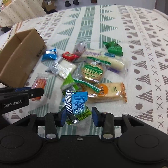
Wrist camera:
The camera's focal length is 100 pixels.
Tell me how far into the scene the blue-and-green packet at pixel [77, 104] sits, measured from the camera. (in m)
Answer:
0.132 metres.
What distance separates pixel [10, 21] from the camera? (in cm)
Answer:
57.9 centimetres.
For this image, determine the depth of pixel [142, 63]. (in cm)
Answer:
23.8 centimetres.
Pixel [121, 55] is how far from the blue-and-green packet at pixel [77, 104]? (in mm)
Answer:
208 millimetres.
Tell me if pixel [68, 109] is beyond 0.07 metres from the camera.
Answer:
Yes.
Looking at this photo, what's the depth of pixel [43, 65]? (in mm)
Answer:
302 millimetres.
